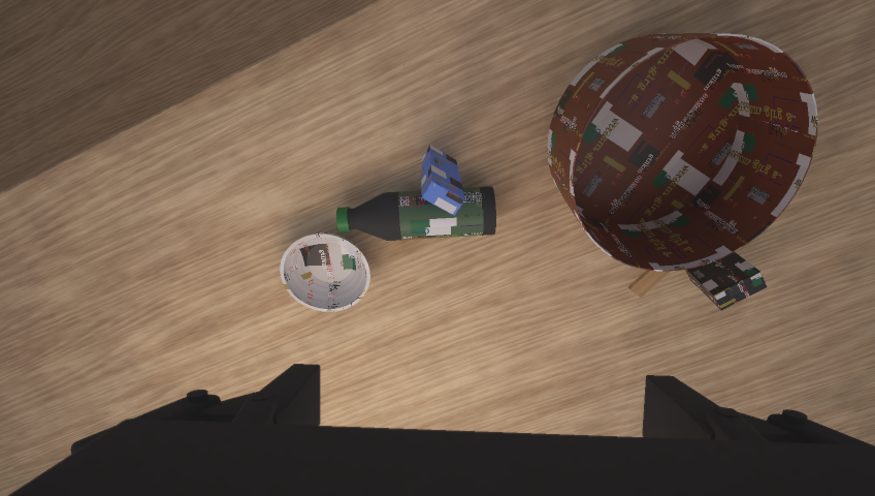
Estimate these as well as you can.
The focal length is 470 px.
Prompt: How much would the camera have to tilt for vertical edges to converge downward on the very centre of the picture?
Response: 27°

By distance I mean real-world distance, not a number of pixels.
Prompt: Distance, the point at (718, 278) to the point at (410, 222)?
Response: 40 cm

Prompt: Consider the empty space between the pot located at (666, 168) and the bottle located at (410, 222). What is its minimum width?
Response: 7 cm

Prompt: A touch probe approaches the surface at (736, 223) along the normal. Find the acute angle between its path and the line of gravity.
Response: 88°

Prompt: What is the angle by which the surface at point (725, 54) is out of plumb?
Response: 2°

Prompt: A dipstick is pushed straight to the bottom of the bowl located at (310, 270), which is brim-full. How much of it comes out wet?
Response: 3 cm

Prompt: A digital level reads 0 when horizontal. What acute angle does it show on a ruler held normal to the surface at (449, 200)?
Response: 90°

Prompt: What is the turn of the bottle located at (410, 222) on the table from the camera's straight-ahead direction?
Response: 90°

